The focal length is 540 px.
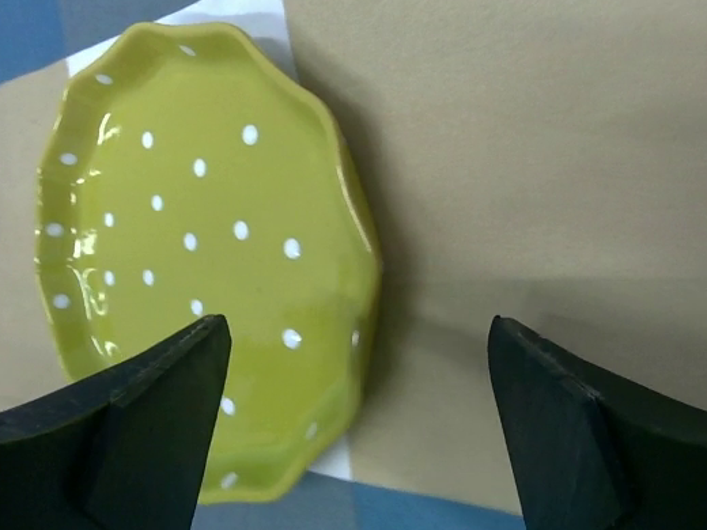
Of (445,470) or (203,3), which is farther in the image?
(203,3)

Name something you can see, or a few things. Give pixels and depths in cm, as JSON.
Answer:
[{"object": "plate", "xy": [199, 268], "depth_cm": 22.6}]

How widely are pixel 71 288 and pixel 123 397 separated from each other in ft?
0.690

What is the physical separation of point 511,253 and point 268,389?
11.0 cm

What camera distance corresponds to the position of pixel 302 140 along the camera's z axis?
0.621ft

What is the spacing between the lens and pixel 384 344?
0.624ft

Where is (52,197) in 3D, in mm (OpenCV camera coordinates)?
(-147, -33, 260)

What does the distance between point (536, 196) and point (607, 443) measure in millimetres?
93

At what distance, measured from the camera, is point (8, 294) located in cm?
32.1

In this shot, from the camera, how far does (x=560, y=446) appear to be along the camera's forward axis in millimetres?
95

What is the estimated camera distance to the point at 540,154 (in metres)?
0.155

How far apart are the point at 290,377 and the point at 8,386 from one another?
232 mm

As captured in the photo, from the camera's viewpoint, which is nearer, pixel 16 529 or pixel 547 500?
pixel 16 529

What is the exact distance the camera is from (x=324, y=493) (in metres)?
0.213

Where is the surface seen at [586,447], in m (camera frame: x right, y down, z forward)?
(0.037, 0.029, 0.084)

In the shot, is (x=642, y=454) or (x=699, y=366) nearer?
(x=642, y=454)

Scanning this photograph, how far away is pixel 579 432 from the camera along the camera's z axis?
0.283ft

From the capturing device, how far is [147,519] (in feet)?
0.314
